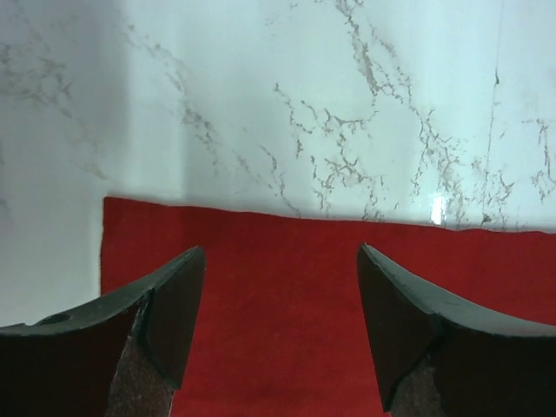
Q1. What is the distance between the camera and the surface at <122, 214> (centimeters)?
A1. Approx. 18 centimeters

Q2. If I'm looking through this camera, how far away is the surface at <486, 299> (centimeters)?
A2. Approx. 22 centimeters

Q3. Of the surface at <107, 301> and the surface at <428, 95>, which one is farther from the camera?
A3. The surface at <428, 95>

